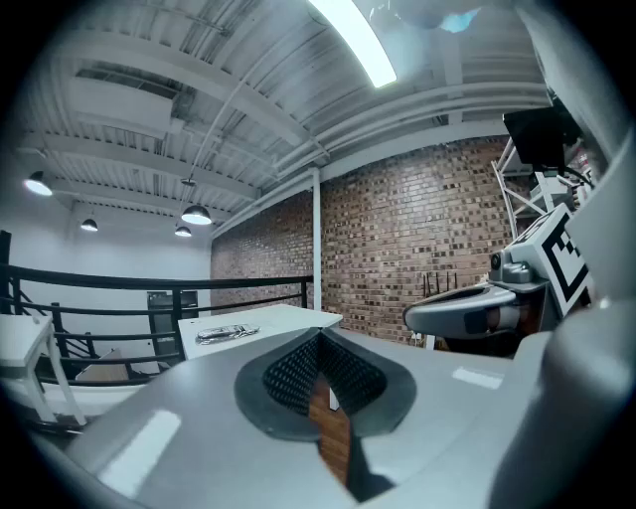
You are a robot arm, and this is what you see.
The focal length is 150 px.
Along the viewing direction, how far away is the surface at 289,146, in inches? 81.4in
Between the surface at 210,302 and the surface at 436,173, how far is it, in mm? 7386mm
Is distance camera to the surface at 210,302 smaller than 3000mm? no
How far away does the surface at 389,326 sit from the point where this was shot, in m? 1.413m
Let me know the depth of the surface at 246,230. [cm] 347.2cm
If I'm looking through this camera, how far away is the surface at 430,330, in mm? 99mm
